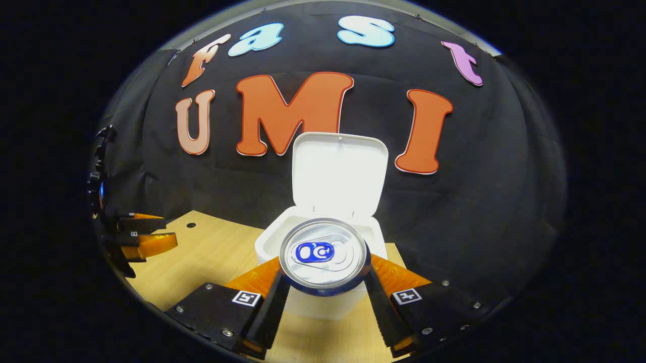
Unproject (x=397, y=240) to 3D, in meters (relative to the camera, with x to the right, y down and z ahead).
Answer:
(0.310, 0.257, 0.589)

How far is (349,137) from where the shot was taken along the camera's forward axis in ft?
0.933

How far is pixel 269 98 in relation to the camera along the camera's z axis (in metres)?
0.376

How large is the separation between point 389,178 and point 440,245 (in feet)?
1.309

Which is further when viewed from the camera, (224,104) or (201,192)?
(201,192)

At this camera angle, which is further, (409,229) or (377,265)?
(409,229)

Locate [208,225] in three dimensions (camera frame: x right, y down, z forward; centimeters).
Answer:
(-55.0, 21.3, 60.9)

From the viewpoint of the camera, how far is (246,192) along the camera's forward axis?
55.9cm

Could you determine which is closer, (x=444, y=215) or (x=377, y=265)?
(x=377, y=265)

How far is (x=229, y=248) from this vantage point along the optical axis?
19.62 inches

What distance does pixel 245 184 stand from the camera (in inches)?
21.35

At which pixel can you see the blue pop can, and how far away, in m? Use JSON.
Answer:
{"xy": [324, 254], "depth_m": 0.102}

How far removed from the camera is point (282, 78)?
1.147 feet

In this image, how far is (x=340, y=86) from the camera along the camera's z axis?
13.73 inches

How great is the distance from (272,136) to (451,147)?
22.09 inches

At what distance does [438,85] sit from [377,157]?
1.257 feet

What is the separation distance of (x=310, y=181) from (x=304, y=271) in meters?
0.249

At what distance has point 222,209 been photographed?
640 millimetres
